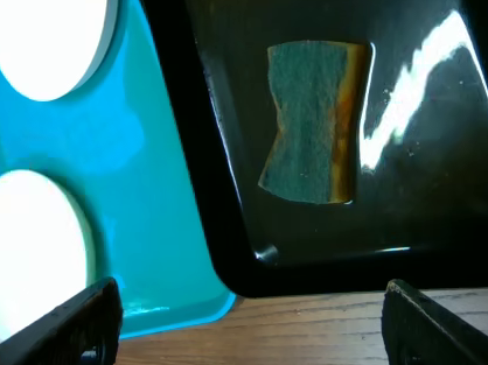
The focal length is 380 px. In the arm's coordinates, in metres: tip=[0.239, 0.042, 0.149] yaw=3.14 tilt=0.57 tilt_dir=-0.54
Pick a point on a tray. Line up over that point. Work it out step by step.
Tray: pixel (96, 138)
Where the gripper would land: (374, 185)
Offset right in the picture ≈ -0.255 m
Offset up in the picture ≈ 0.017 m
Picture right, in the arm's axes = (cos(yaw), sin(yaw)) = (cos(3.14), sin(3.14)) = (-1.000, 0.002)
Picture up, in the arm's axes = (-sin(yaw), cos(yaw)) = (-0.002, -1.000)
Move = offset right · picture right + offset up · picture up = -0.255 · (-1.000, 0.002) + 0.017 · (-0.002, -1.000) = (0.255, -0.018) m
New position = tip + move = (0.239, 0.042) + (0.255, -0.018) = (0.494, 0.024) m
Length of the move = √(0.255² + (-0.018)²) = 0.256 m
Lined up to begin with (within 0.02 m)? 0.256 ≥ 0.02, so no
